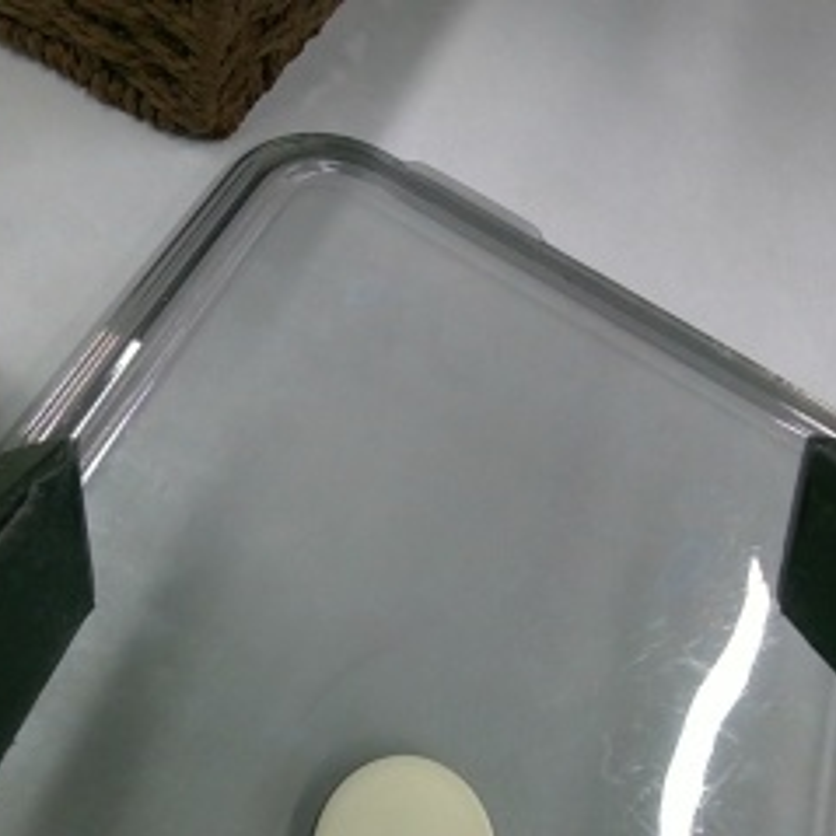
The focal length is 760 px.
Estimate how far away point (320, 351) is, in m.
0.18
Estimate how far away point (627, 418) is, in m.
0.20
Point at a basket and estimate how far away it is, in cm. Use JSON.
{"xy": [176, 61], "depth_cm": 17.2}
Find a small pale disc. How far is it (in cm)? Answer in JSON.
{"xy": [404, 799], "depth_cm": 14.0}
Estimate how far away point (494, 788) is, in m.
0.15
